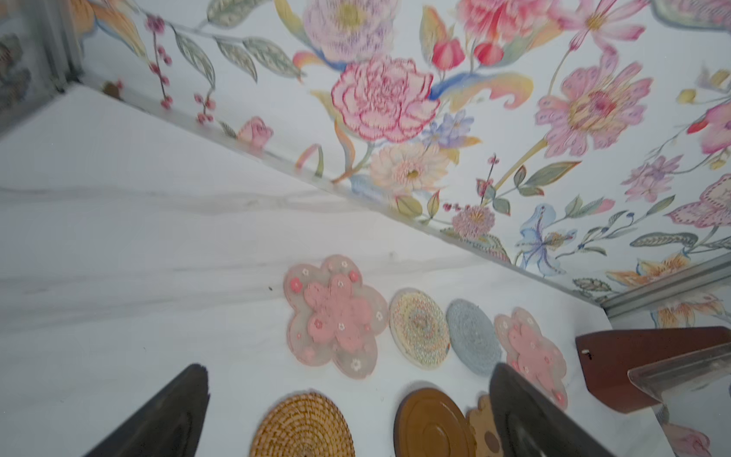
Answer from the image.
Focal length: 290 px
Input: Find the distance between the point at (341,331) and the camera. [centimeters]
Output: about 37.6 cm
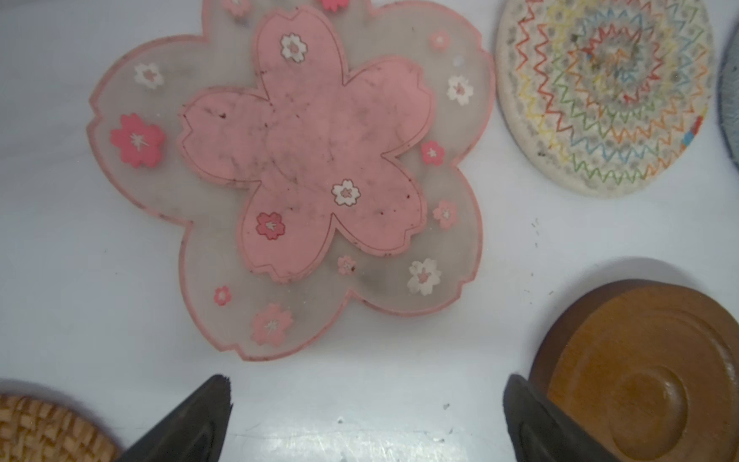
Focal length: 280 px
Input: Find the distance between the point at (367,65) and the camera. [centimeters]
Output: about 11.4 cm
